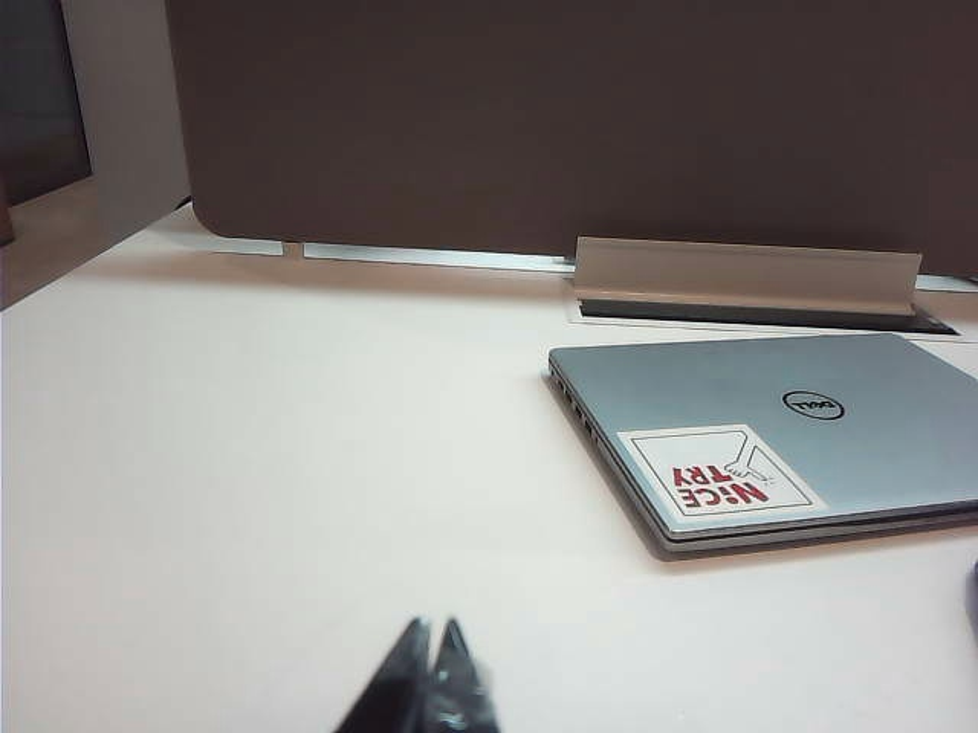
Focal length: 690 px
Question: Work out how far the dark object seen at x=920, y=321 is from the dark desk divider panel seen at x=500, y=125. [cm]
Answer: approx. 48.6 cm

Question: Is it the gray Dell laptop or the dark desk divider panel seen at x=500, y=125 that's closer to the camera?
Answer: the gray Dell laptop

